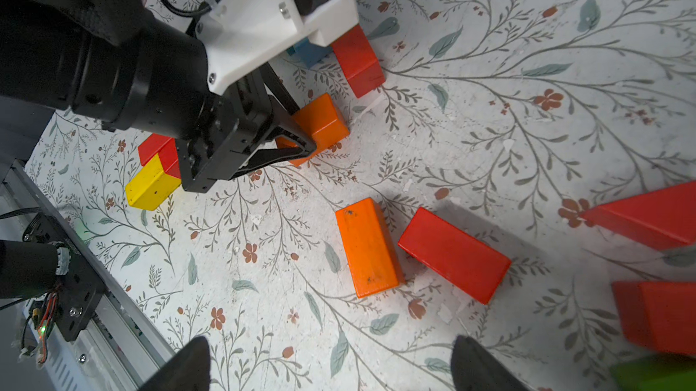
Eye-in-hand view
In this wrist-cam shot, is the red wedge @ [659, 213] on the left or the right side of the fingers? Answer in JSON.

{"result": "right"}

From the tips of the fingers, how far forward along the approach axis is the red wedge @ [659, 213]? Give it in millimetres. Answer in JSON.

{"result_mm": 61}

